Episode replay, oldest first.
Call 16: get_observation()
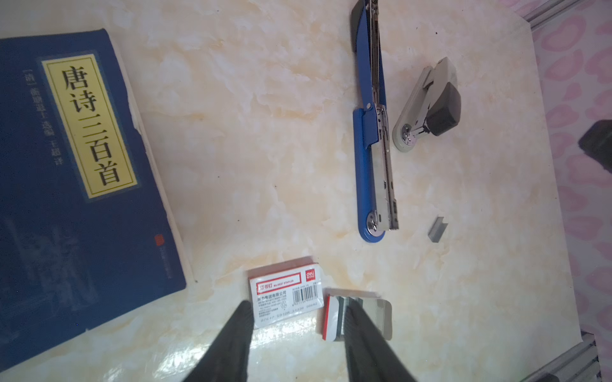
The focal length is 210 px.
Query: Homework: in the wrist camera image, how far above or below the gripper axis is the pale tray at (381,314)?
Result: down by 13.9 centimetres
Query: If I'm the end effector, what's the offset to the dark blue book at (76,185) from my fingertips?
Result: left by 14.7 centimetres; up by 2.6 centimetres; forward by 7.0 centimetres
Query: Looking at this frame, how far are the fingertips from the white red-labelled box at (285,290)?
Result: 10.8 centimetres
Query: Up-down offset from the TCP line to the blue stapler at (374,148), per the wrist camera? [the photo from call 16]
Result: up by 1.7 centimetres
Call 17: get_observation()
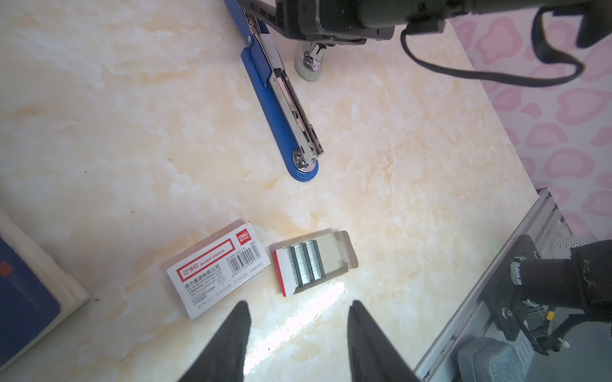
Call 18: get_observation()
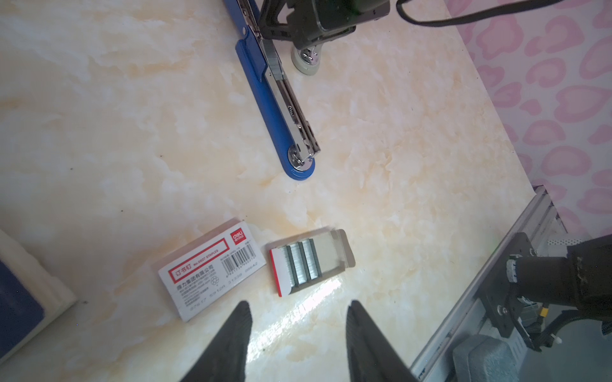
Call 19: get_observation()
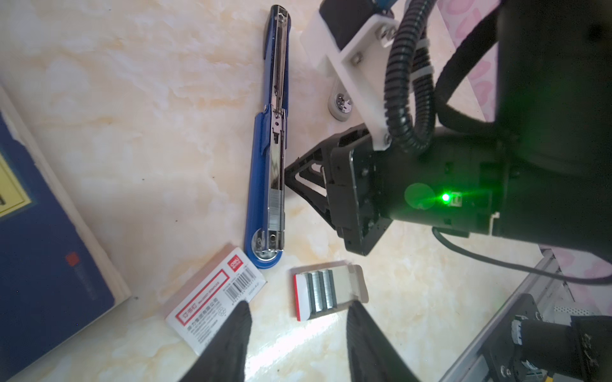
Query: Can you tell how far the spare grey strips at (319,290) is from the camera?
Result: 22.0 centimetres
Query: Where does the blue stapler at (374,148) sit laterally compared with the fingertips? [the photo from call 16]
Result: right by 9.1 centimetres
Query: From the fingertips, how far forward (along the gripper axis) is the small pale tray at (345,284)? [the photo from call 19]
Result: 10.7 centimetres
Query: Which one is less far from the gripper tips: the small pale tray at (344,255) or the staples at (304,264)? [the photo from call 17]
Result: the staples
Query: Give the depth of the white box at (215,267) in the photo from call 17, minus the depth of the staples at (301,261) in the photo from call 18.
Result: -3.8 centimetres
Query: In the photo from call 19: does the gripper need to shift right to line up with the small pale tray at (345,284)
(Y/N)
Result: Y
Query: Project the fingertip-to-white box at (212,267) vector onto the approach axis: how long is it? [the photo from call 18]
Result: 6.1 centimetres
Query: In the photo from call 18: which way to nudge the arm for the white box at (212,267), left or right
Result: left
